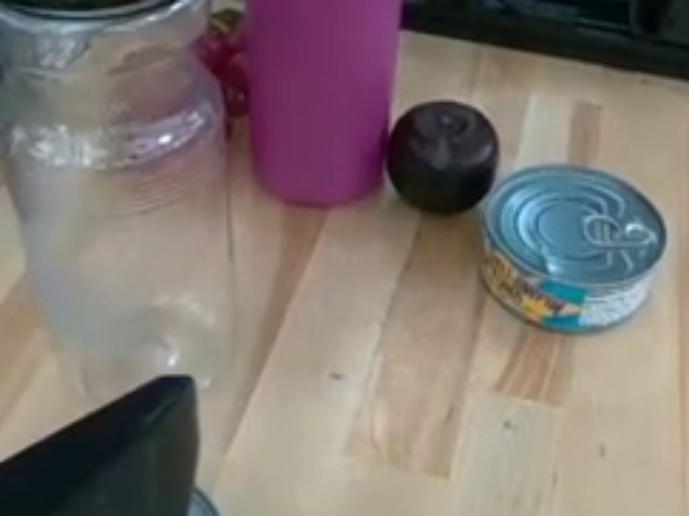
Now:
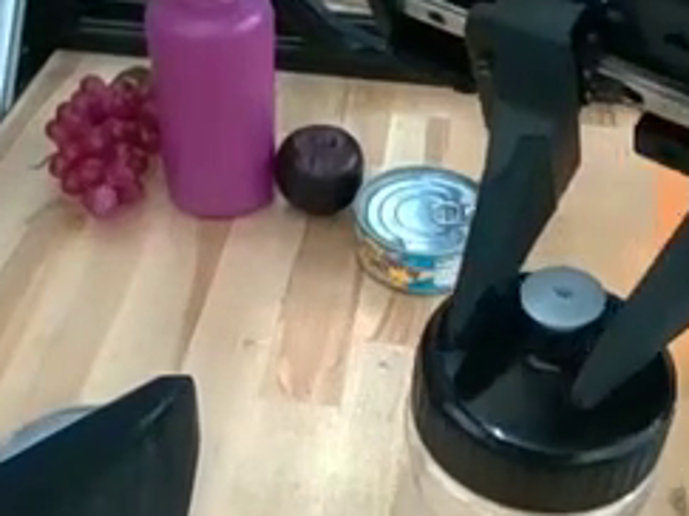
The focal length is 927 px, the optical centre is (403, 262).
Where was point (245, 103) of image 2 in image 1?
[359, 62]
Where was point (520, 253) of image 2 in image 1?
moved
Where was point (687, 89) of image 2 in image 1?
moved
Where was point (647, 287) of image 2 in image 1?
moved
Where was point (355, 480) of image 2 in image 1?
out of view
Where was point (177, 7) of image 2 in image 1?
out of view
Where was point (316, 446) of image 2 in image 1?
out of view
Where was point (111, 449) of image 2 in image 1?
on the gripper
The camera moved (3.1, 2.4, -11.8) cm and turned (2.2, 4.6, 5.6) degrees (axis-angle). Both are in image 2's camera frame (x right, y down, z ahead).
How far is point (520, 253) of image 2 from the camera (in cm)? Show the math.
Same point in image 1: it moved, so can't triangulate
Depth by eye ≈ 22.9 cm
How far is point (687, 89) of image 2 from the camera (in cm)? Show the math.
Same point in image 1: it moved, so can't triangulate
Depth by eye ≈ 22.6 cm
